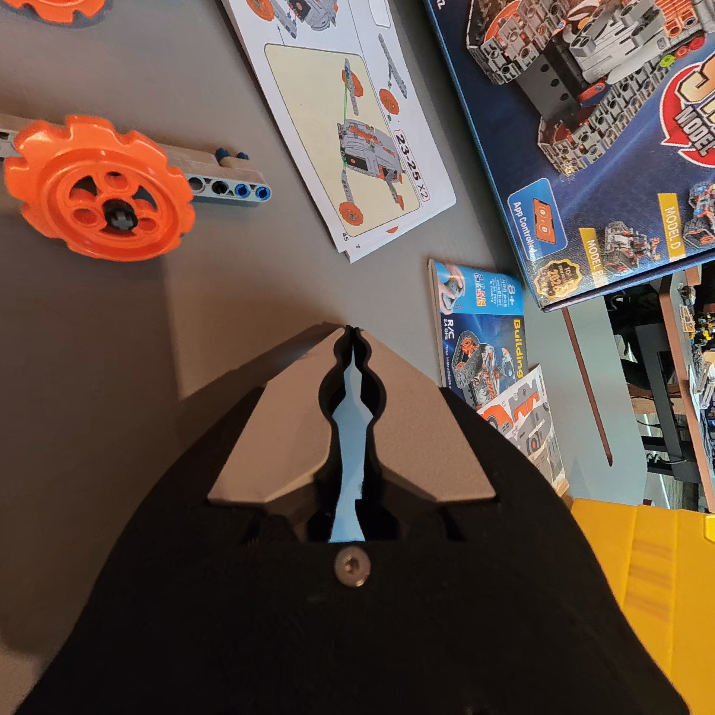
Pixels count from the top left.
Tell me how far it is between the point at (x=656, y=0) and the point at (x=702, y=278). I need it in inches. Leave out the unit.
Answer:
79.3
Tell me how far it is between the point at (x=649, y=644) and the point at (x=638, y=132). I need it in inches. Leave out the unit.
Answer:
13.0
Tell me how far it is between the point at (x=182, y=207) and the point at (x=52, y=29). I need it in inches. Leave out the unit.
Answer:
2.8
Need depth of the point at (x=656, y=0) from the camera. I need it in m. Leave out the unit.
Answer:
0.159
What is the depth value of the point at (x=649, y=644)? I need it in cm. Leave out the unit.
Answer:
20.0
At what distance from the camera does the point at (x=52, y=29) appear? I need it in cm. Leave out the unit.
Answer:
9.4
